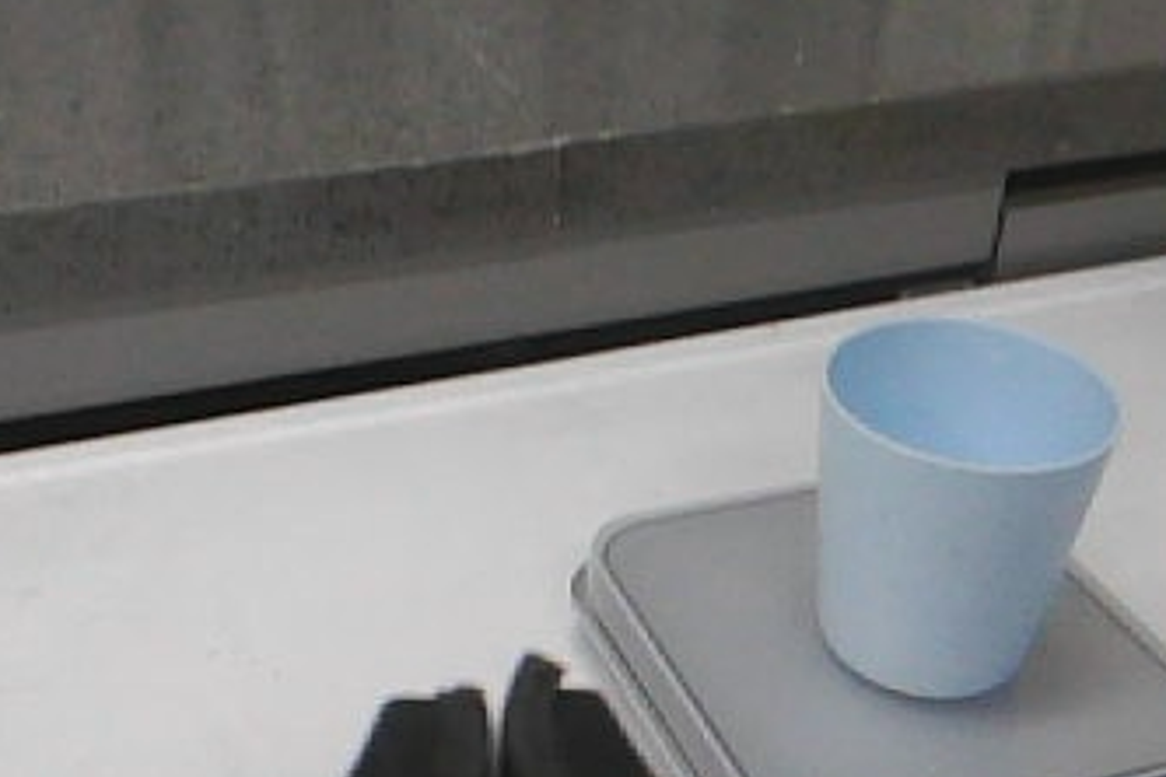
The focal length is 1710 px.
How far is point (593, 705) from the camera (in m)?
0.117
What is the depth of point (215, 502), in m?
0.605
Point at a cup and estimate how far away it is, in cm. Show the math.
Location: (964, 432)
Edge pixels: (866, 676), (1000, 326)
Apparent size = √((1000 - 866)² + (676 - 326)²) = 375 px
Physical size ≈ 10.3 cm
Depth = focal length · physical size / apparent size = 1710 · 10.3 / 375 = 47.0 cm
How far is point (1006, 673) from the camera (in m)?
0.467
